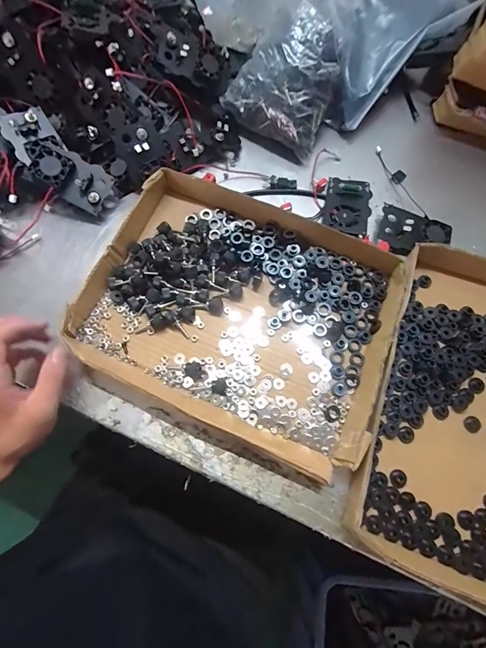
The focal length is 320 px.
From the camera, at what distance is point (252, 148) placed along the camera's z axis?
17.68 inches

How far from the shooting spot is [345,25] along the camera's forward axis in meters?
0.383

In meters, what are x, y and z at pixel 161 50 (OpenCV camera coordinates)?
(-0.102, -0.342, 0.397)

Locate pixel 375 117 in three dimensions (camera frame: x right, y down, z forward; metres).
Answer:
(0.198, -0.310, 0.477)

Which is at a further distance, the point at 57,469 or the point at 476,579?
the point at 57,469

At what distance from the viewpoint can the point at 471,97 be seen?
430 mm

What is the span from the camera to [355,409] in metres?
0.326

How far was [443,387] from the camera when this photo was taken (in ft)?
1.088

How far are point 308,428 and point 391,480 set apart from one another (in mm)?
89

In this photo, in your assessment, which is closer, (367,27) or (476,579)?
(476,579)

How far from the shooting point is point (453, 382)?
1.095 ft

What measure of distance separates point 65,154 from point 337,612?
3.278ft

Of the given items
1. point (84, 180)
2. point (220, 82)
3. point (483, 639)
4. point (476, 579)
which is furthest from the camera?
point (483, 639)

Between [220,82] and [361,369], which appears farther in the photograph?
[220,82]

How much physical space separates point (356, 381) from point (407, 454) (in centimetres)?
8.3

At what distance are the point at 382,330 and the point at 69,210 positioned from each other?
0.411 metres

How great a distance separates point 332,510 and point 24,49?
634 mm

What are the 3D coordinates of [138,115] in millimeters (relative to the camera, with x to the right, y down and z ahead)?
(-128, -257, 393)

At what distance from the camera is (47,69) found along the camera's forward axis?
1.317 feet

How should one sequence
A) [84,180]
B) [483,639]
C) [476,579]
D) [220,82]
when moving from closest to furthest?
[476,579] → [84,180] → [220,82] → [483,639]

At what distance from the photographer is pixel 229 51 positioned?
471mm

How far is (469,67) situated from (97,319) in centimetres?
54.7

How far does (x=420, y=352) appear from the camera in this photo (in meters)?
0.341
